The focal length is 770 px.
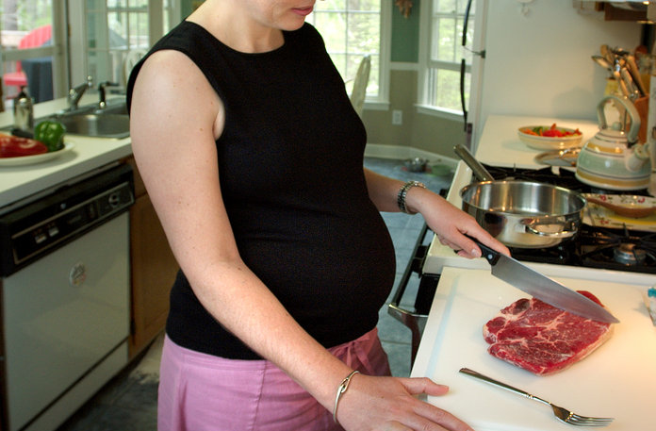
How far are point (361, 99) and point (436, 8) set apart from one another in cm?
124

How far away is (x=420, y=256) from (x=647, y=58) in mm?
1436

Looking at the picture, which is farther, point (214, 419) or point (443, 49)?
point (443, 49)

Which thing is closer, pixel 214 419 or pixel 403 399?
pixel 403 399

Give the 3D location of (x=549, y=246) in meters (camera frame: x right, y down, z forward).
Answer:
(0.45, 0.06, 1.54)

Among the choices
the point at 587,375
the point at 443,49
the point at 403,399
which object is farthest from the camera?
the point at 443,49

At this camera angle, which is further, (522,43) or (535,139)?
(522,43)

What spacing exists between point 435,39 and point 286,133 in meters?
5.22

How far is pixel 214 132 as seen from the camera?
1116 mm

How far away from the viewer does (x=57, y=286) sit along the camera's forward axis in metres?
2.33

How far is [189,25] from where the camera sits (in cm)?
116

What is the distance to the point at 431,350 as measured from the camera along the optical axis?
1205mm

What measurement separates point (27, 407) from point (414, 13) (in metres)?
4.78

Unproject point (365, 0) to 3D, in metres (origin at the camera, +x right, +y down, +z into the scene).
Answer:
(0.31, -1.81, 6.43)

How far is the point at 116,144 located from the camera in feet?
8.84

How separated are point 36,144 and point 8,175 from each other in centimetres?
18

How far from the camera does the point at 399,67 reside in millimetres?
6424

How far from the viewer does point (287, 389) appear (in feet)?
4.15

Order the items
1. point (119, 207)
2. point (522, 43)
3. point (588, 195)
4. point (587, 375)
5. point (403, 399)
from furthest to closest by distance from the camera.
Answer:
point (522, 43)
point (119, 207)
point (588, 195)
point (587, 375)
point (403, 399)

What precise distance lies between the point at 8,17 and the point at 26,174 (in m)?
5.02

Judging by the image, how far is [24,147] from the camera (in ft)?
7.72

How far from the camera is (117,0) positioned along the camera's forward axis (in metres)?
6.02

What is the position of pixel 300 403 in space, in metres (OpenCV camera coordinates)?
(-0.04, 0.31, 1.28)
